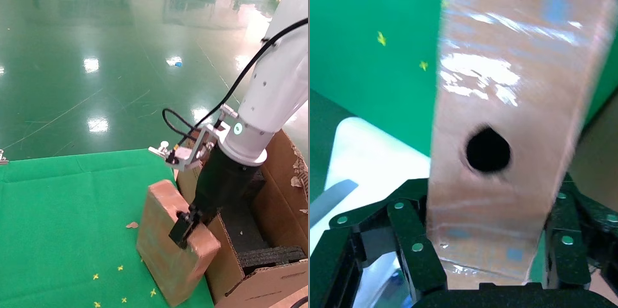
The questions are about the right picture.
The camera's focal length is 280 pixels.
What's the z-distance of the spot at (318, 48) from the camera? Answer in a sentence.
I'd say 395 millimeters.
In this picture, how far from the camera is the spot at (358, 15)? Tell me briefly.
Depth: 352 millimeters.
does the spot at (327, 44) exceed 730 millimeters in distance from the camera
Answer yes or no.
no
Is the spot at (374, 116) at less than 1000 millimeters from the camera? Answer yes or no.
yes
